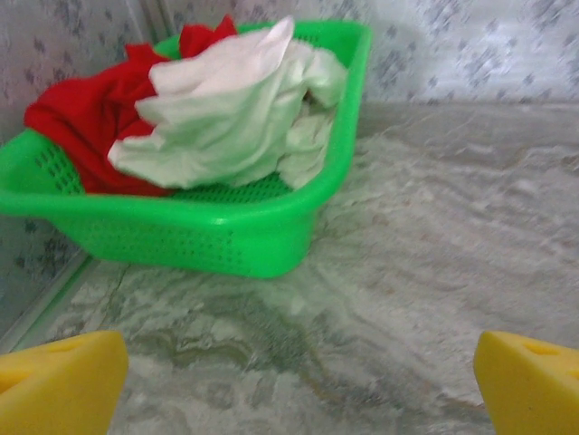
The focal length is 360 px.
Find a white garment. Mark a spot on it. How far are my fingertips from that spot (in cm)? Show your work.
Where the fingertips would meet: pixel (298, 351), depth ≈ 9.3 cm
White garment: pixel (223, 109), depth ≈ 26.6 cm
Ahead = object depth - fingertip depth = 26.6 - 9.3 = 17.3 cm
Right of the fingertips ≈ -5.4 cm
Down from the fingertips ≈ -11.7 cm
Total distance = √(ahead² + right² + down²) = √(17.3² + (-5.4)² + (-11.7)²) = 21.6 cm
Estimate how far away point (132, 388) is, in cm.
22.0
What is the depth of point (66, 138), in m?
0.290
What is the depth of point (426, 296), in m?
0.245
